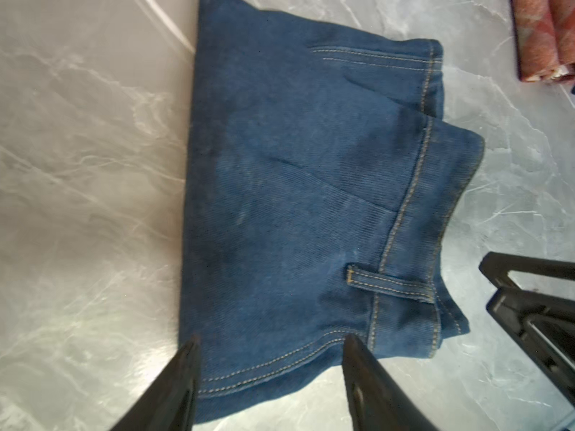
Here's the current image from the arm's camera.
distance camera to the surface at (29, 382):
13cm.
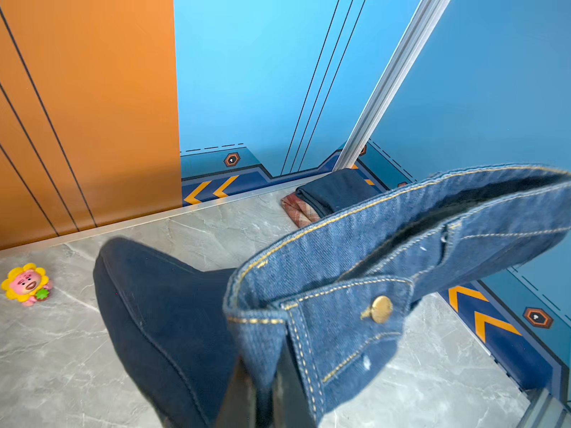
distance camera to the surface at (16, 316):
38cm.
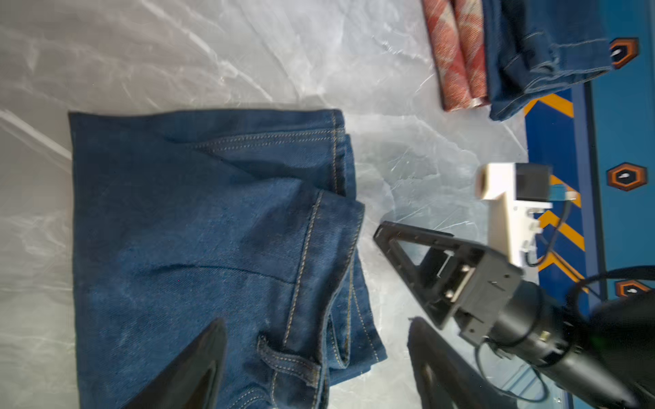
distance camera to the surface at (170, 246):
15cm.
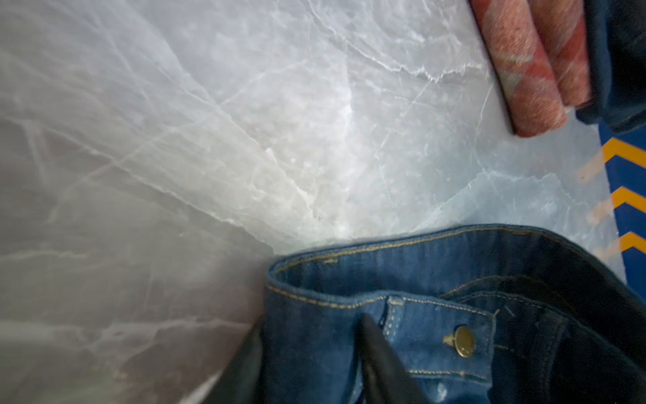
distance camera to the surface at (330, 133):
12cm.
